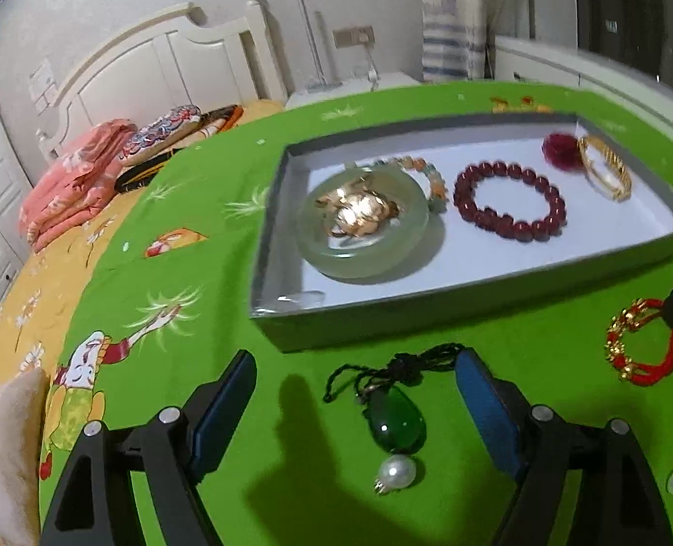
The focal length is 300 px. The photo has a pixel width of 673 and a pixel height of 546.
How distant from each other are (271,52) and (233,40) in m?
0.19

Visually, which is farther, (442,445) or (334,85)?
(334,85)

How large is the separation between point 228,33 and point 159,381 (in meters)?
1.39

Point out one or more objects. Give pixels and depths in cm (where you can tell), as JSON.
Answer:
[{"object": "dark cord", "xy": [406, 364]}, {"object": "pearl", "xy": [397, 474], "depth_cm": 8.8}, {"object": "green pendant", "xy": [397, 423], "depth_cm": 10.2}]

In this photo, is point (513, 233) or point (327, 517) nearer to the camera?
point (327, 517)

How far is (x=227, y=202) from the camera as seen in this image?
0.844 ft

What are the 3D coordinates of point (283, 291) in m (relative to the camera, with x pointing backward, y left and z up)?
(-0.160, 0.028, -0.010)

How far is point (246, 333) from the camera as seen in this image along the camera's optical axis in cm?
15.6

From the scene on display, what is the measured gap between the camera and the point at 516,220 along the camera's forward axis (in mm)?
162

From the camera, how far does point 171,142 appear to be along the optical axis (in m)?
0.88

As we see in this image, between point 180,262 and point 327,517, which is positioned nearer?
point 327,517

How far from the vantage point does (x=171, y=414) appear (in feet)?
0.22

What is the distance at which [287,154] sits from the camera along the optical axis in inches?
9.09

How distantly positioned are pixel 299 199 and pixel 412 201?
0.314ft

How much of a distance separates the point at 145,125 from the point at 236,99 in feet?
1.68

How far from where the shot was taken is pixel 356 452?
0.347 feet

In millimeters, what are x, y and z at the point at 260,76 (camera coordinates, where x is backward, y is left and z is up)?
(-1112, 354, 880)

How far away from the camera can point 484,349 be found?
120 millimetres
